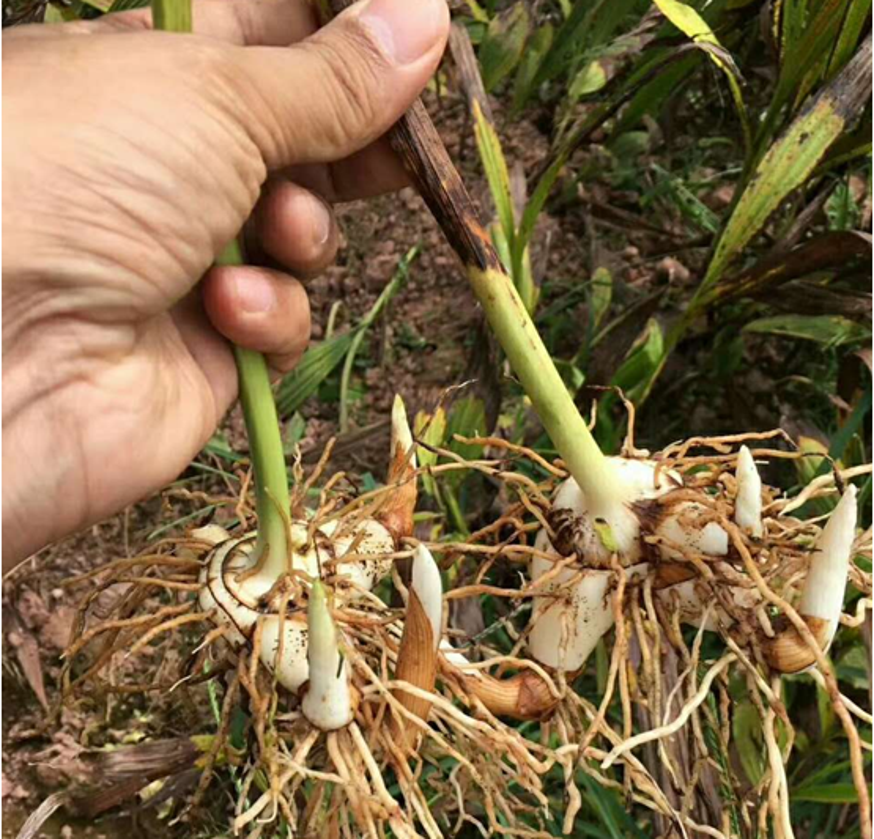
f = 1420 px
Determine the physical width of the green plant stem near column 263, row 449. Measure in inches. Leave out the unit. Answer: 0.2
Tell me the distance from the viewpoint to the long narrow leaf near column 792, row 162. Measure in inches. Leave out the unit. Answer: 16.2
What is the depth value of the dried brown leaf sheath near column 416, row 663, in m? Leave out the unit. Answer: 0.290
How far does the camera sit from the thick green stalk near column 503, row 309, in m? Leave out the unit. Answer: 0.289
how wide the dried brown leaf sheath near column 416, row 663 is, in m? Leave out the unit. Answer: 0.008
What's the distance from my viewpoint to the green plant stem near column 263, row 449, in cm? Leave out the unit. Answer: 28.9
